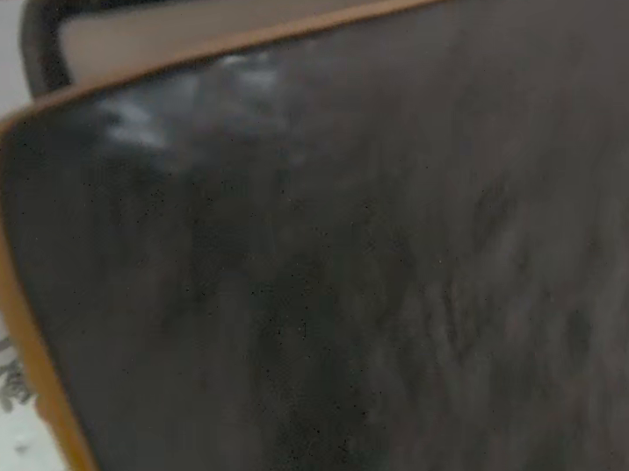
Is the point at 442,227 less than 20 cm away from where the picture was taken?
yes
What depth does the camera see the glossy black square plate located at 406,258 at? Answer in centimetres. Digits only.
10.6
Say how much deeper the point at 627,215 sits than the point at 334,189. Answer in centimetres. Digits only.
2.8
Give me the depth of the point at 225,173. Answer in centimetres. Digits only.
9.4
Tell me the distance from the camera to the point at 476,393. Answer in centimetres. Digits only.
11.1
Where along the depth axis is the point at 462,130, counting from the camera? Answer in centimetres. Digits only.
11.0
Find the real distance, not the image one, between the point at 334,189 and the glossy black square plate located at 406,258. Answer in centimetres. Digits only.
1.8
Give me the range from the camera to the point at 268,310. Answer in centimetres. Digits only.
9.6
